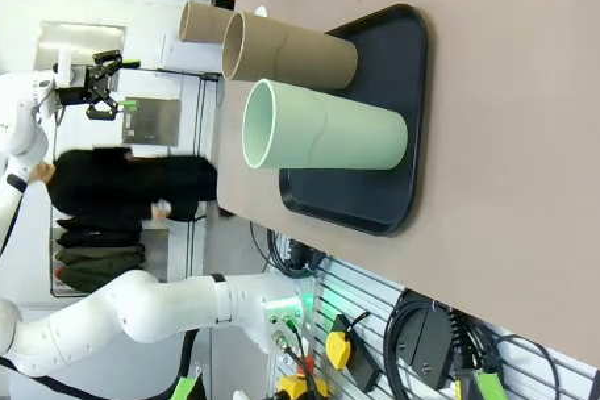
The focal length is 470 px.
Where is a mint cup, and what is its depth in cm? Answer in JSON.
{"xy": [295, 126], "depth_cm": 42.0}
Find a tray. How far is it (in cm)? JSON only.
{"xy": [369, 201], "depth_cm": 56.3}
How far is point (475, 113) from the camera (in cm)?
40.7
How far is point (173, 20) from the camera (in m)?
3.750
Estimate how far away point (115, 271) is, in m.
3.711
